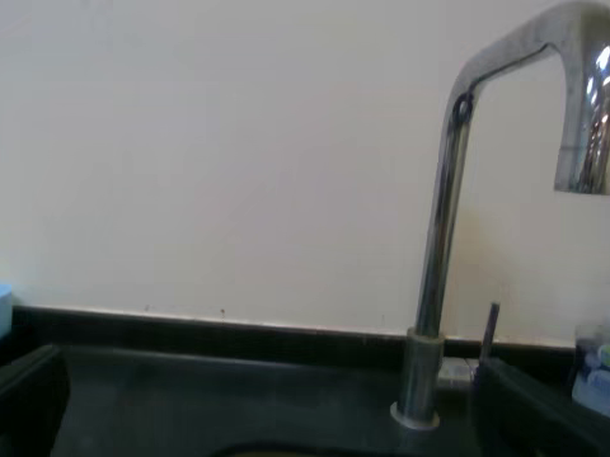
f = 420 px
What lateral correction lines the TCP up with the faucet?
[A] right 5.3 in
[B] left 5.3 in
A
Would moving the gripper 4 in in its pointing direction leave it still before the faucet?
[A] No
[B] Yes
B
